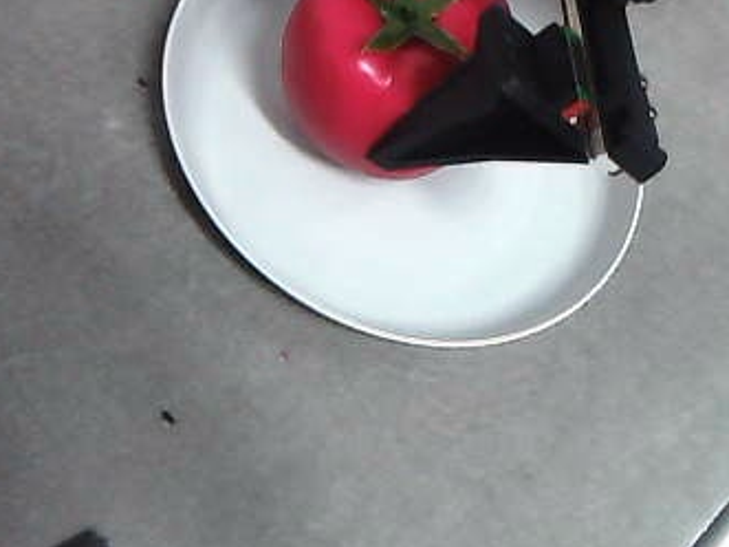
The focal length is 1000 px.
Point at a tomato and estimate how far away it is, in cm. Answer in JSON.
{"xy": [382, 25], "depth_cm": 32.6}
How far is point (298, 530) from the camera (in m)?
0.319
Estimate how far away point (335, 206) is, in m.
0.363
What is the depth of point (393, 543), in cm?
32.9
